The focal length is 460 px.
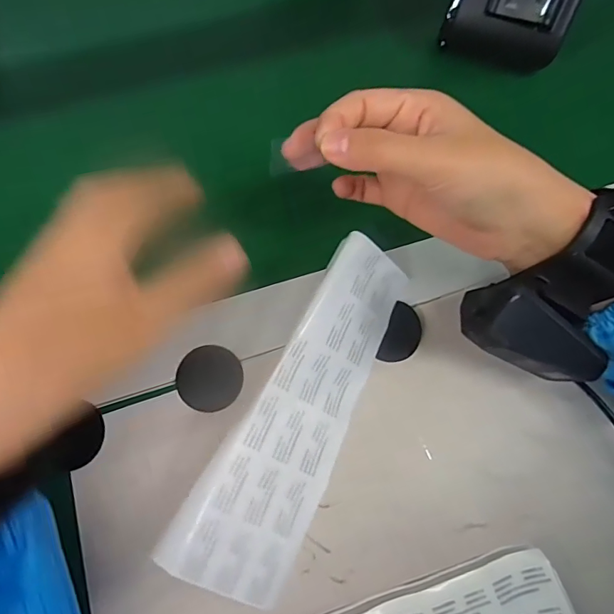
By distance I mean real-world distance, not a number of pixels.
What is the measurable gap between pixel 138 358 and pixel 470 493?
19.4 centimetres

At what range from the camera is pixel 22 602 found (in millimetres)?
158

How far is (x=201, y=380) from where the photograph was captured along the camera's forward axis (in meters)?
0.266

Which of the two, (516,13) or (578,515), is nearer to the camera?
(578,515)

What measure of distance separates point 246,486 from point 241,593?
0.050m

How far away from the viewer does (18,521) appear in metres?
0.162

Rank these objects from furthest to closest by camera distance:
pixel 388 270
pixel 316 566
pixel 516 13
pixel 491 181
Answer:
pixel 516 13
pixel 388 270
pixel 316 566
pixel 491 181

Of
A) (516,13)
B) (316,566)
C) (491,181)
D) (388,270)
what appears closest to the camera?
(491,181)

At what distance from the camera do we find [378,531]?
252 mm

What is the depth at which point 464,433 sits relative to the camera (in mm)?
266

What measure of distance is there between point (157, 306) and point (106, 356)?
2.7 cm

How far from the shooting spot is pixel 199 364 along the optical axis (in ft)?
0.883

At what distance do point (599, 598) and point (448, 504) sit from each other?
87mm

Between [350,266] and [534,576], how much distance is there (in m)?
0.181

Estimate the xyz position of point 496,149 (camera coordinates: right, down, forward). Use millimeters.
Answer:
(82, -68, 205)

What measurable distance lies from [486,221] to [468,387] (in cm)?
10.2

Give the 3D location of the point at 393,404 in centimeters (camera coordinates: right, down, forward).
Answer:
(4.9, 5.6, 26.9)

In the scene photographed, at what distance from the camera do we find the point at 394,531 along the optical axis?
25.3 cm

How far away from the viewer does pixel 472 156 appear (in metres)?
0.202

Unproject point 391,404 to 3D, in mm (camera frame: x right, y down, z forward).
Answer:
(48, 56, 269)

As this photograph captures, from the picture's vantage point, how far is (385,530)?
0.828 feet

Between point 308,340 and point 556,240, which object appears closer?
point 556,240
